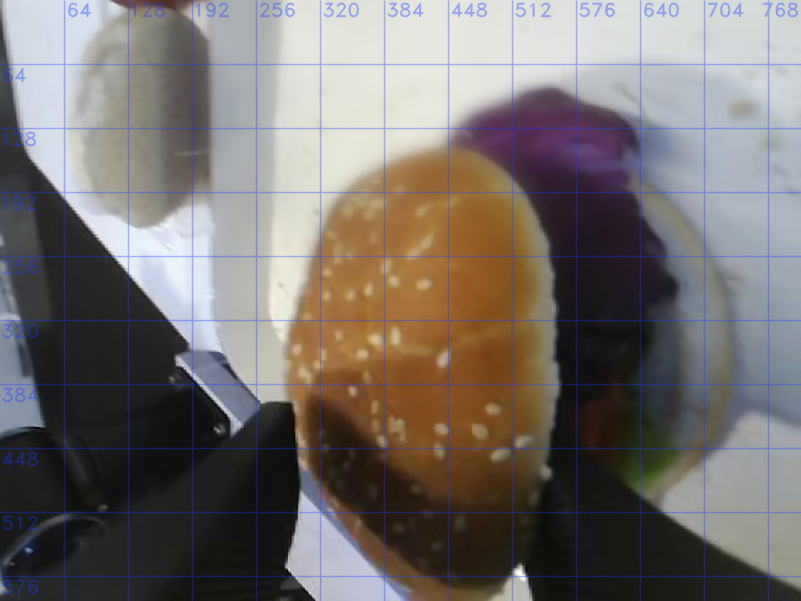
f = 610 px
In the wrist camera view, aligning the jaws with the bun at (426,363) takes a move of 0.3 centimetres right and 3.1 centimetres up.
